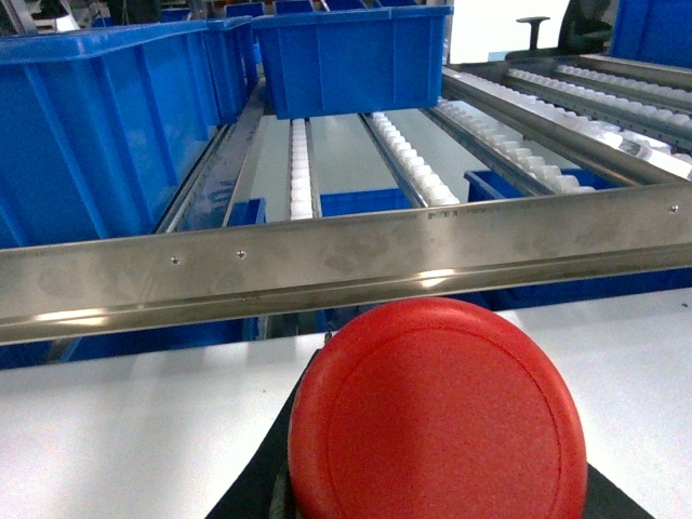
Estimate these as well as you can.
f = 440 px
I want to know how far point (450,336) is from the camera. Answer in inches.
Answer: Maybe 2.5 in.
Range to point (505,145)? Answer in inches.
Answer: It's about 24.6 in away.
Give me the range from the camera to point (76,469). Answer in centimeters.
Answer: Around 39.0 cm.
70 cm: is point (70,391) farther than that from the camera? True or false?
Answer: False.
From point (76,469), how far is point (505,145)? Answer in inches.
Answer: Straight line: 24.8 in.
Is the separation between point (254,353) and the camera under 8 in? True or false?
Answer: False.
